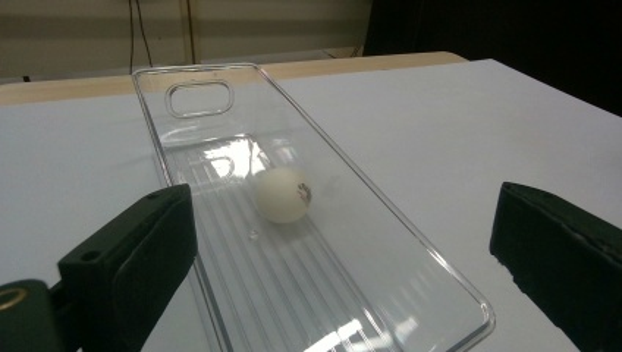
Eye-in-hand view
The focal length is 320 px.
Q1. Tell me whether point (528,333) is closer to the camera than point (60,72).
A1. yes

Q2. How much distance separates the camera from point (496,46)? Reply in plain English.
A2. Judging by eye, point (496,46) is 1063 millimetres from the camera.

Q3. Give me the range from the camera to point (292,313). Reply in plain English.
A3. Point (292,313) has a depth from the camera of 191 millimetres.

Q4. Depth of point (258,251) from the viewer? Reply in plain English.
A4. Point (258,251) sits 220 millimetres from the camera.

Q5. Not the pixel distance, the real one: how far is point (197,172) from point (258,251)? Reply in plain English.
A5. The Euclidean distance from point (197,172) to point (258,251) measures 96 millimetres.

Q6. i need the depth for point (244,336)
Reply in plain English.
A6. Point (244,336) lies at roughly 177 millimetres from the camera.

